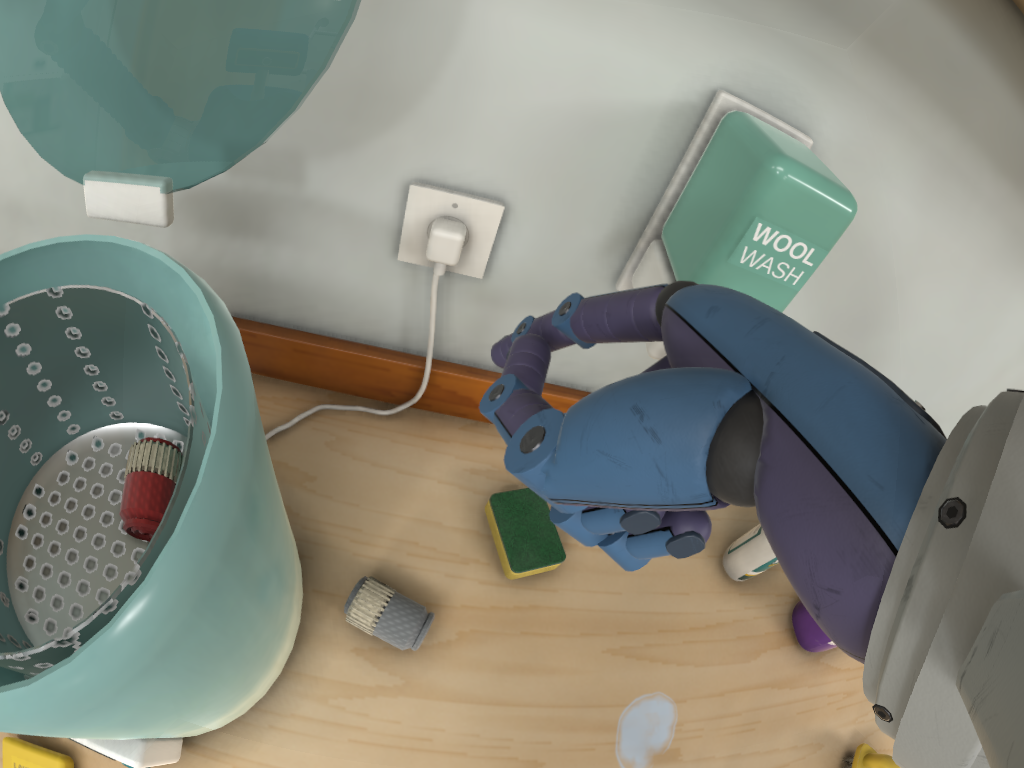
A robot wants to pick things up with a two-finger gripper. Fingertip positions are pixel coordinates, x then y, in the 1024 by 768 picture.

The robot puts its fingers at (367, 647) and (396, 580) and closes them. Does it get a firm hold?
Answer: Yes

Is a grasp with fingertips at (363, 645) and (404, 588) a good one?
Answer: Yes

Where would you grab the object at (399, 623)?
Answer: [[370, 647], [404, 589]]

